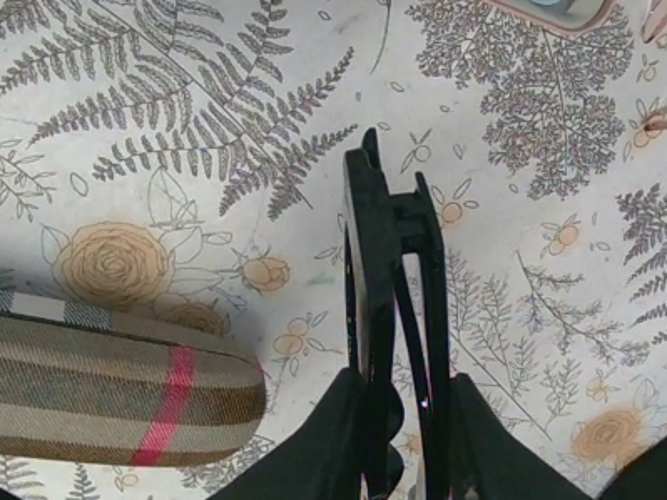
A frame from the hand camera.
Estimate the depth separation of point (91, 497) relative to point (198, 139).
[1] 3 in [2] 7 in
[1]

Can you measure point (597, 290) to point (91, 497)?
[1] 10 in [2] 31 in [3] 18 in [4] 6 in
[1]

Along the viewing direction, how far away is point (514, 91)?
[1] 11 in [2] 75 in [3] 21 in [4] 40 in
[1]

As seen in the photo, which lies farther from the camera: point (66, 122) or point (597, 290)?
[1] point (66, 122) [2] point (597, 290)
[2]

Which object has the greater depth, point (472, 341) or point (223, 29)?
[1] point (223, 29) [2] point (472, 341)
[2]

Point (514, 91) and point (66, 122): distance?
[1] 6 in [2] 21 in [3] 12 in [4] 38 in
[1]

